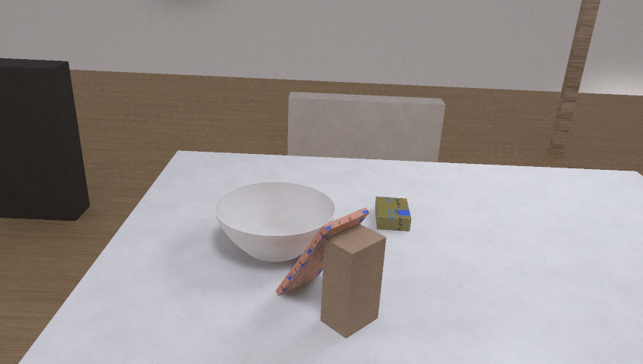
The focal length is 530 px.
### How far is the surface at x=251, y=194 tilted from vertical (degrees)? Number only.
23

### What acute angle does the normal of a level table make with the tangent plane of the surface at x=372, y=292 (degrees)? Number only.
0

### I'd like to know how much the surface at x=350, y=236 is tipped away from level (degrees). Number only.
0

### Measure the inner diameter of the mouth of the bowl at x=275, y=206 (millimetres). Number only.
179

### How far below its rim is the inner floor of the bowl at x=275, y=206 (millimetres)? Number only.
65

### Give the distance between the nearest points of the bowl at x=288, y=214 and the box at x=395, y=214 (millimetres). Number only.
96

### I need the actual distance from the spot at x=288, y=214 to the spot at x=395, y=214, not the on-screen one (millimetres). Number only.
180

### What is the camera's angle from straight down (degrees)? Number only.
66

